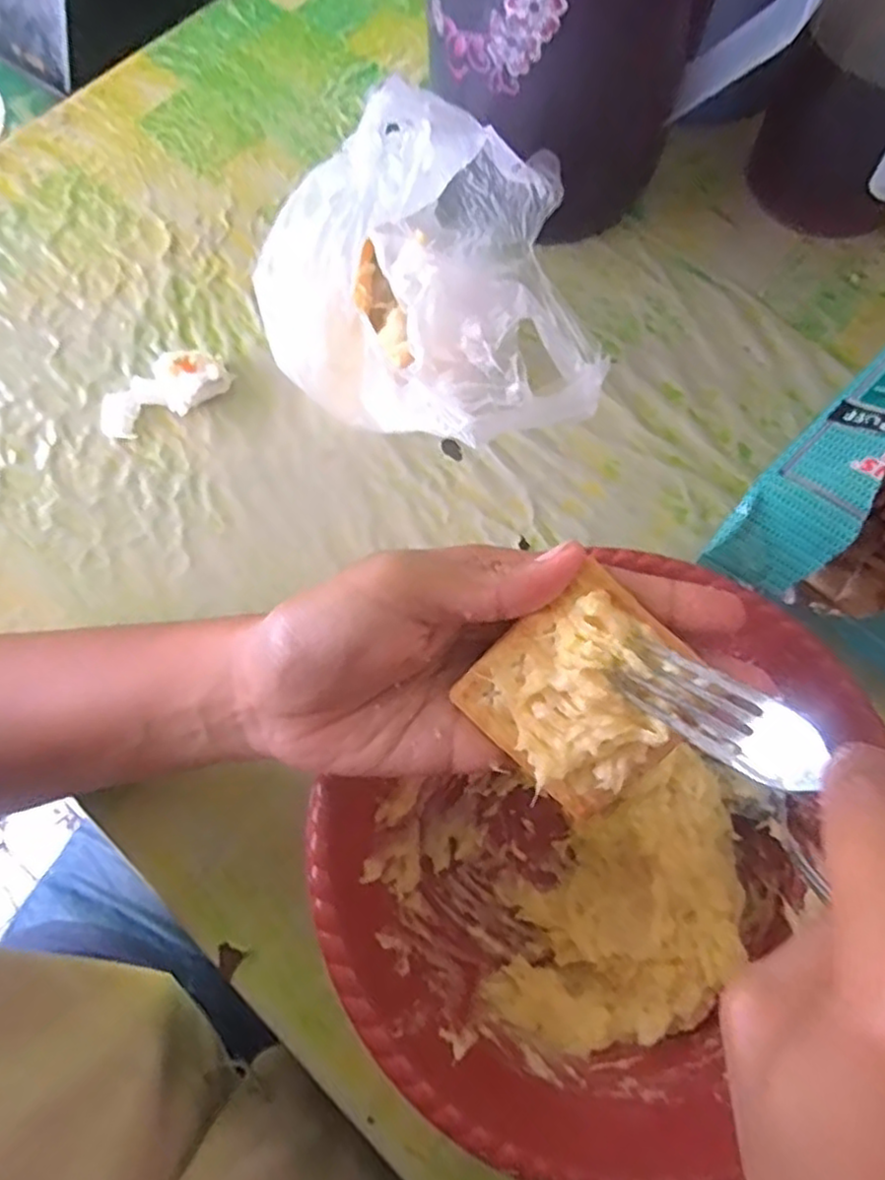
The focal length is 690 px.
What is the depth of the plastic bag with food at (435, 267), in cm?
32.4
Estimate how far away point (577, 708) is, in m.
0.20
